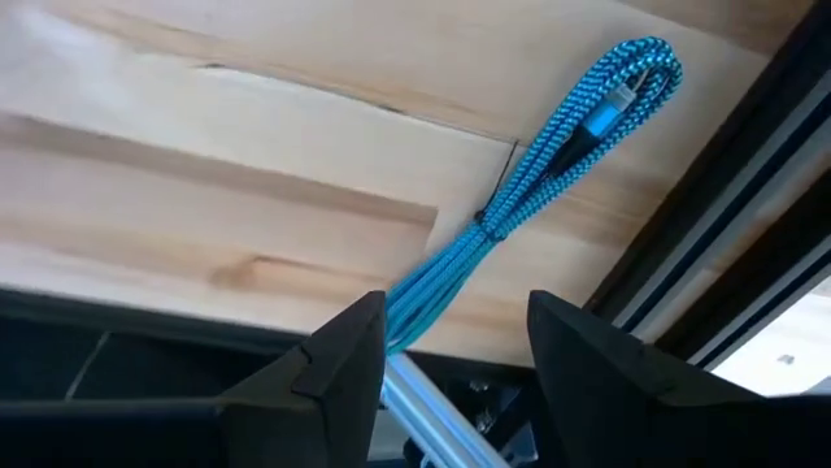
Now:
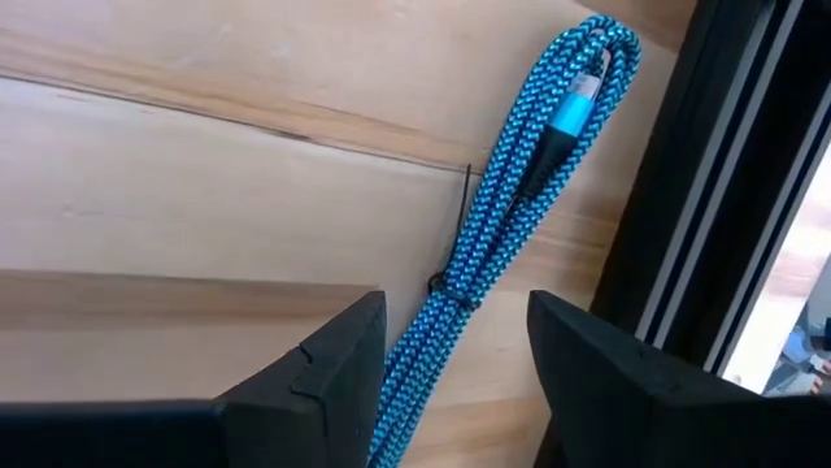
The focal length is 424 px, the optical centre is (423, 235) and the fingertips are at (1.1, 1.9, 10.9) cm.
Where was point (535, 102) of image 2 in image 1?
[576, 102]
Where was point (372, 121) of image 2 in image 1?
[450, 104]
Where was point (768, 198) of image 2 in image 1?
out of view
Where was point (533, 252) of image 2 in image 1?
[569, 209]
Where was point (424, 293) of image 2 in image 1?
[470, 219]
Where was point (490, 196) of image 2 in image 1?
[525, 168]
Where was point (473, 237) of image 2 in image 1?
[506, 193]
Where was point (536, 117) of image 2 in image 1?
[574, 114]
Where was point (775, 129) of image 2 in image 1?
out of view
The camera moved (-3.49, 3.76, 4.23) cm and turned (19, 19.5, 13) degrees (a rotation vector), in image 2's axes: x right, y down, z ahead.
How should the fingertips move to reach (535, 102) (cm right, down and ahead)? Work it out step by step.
Same point in image 1: (576, 102)
Lens distortion: small
Without the rotation = (576, 102) rotated by (-19, -19.5, -13) degrees = (407, 238)
Parallax in y = 238 − 102 = 136 px
Pixels from centre = 238 − 235 = 3 px
Depth = (focal length × move down − pixels from centre × move ahead) ÷ parallax = (424 × 3.76 − 3 × 4.23) ÷ 136 = (1594.24 − 12.69) ÷ 136 = 1581.55 ÷ 136 = 11.6 cm
Right of the camera = (x − centre x) × depth ÷ focal length = (535 − 423) × 11.6 ÷ 424 = 3.1 cm
Down from the camera = (y − centre y) × depth ÷ focal length = (102 − 235) × 11.6 ÷ 424 = -3.6 cm
Offset = (right, down, depth) − fingertips = (3.1, -3.6, 11.6) − (1.1, 1.9, 10.9) = (2.0, -5.5, 0.7) cm
Between the fingers? no
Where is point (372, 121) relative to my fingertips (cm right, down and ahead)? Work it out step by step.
Same point in image 1: (450, 104)
Lens distortion: small
Without the rotation = (450, 104) rotated by (-19, -19.5, -13) degrees = (290, 260)
Parallax in y = 260 − 121 = 139 px
Pixels from centre = 260 − 235 = 25 px
Depth = (focal length × move down − pixels from centre × move ahead) ÷ parallax = (424 × 3.76 − 25 × 4.23) ÷ 139 = (1594.24 − 105.75) ÷ 139 = 1488.49 ÷ 139 = 10.7 cm
Right of the camera = (x − centre x) × depth ÷ focal length = (372 − 423) × 10.7 ÷ 424 = -1.3 cm
Down from the camera = (y − centre y) × depth ÷ focal length = (121 − 235) × 10.7 ÷ 424 = -2.9 cm
Offset = (right, down, depth) − fingertips = (-1.3, -2.9, 10.7) − (1.1, 1.9, 10.9) = (-2.4, -4.8, -0.2) cm
Between the fingers? no
